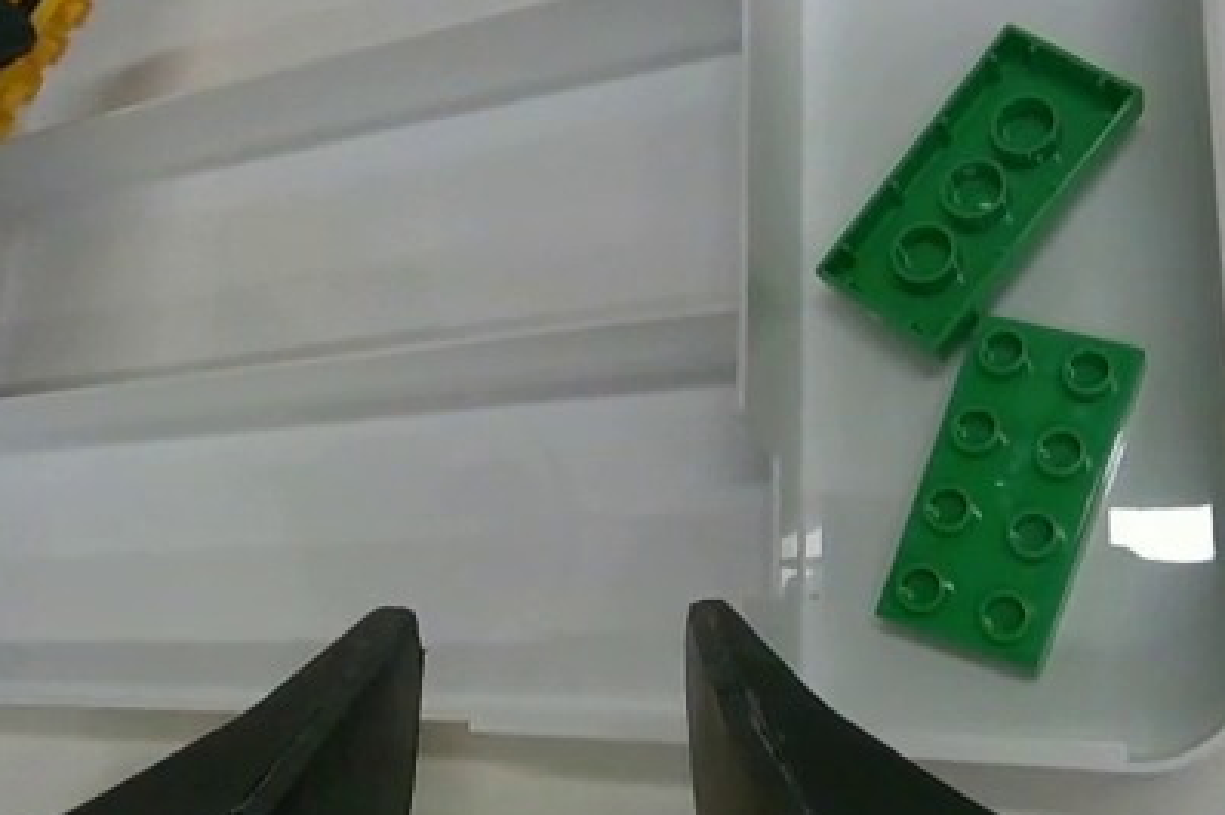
If the screen darkens row by row starting at the bottom, which of the green brick at <1023, 456> or the long green lego at <1035, 118> goes dark first? Return JSON.
=> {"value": "the green brick"}
If the image were displayed upside down on a monitor, which of the long green lego at <1035, 118> or the green brick at <1023, 456> would a viewer see further down the screen? Return JSON.
=> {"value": "the long green lego"}
After turning this image 90 degrees to the right, is the green brick at <1023, 456> in the top or bottom half? Return JSON.
=> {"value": "bottom"}
